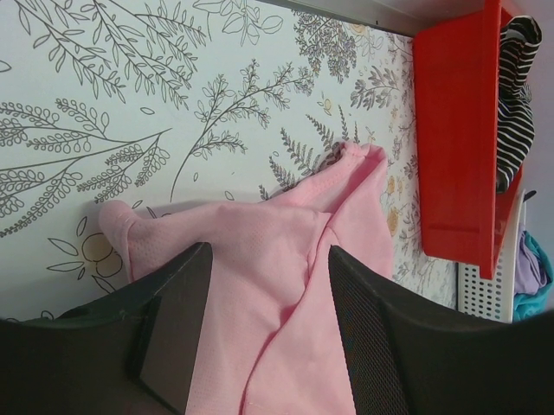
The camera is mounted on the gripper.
[request] Quick one: fingertip distance to the pink cloth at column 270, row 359? Roughly is fine. Use a full sentence.
[reply] Right now, the pink cloth is 75 millimeters from the gripper tips.
